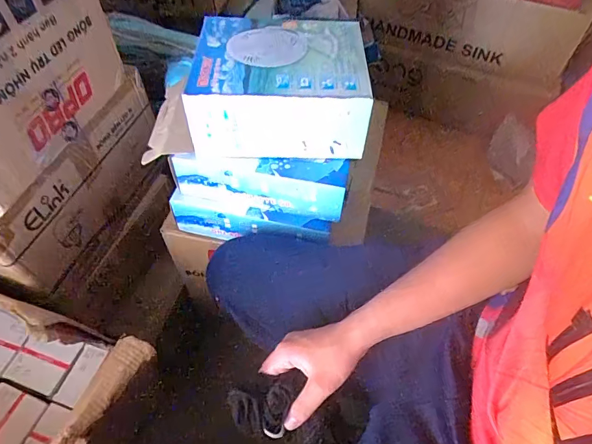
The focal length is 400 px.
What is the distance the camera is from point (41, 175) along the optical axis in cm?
57.6

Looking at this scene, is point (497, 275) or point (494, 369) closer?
point (494, 369)

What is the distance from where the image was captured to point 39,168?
0.566 meters

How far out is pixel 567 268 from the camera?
1.113ft

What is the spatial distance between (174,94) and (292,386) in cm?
53.6

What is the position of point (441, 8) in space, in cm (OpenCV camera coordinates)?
(49.4, -72.8, 135.1)

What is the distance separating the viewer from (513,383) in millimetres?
381

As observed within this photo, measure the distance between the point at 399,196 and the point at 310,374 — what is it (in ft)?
3.170

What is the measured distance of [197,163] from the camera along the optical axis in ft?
2.012

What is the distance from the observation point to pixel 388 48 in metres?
1.435

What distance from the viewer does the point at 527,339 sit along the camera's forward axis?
38.2cm

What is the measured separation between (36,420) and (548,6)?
1.764m

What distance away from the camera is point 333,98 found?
20.68 inches

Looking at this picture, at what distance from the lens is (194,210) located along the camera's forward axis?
0.667 metres

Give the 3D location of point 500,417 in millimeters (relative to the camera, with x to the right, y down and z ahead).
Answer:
(190, 182, 376)

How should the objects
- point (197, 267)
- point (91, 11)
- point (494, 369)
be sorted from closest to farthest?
point (494, 369)
point (91, 11)
point (197, 267)

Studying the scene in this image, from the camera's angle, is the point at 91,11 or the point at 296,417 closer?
the point at 296,417

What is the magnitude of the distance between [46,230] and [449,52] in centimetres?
134.9

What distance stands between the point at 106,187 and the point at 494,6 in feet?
4.348

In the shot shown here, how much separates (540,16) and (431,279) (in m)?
1.272

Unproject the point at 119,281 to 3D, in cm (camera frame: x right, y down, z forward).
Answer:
(-35.6, 12.0, 81.5)

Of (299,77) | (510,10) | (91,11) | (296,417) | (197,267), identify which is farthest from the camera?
(510,10)

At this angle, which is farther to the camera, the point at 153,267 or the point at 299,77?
the point at 153,267
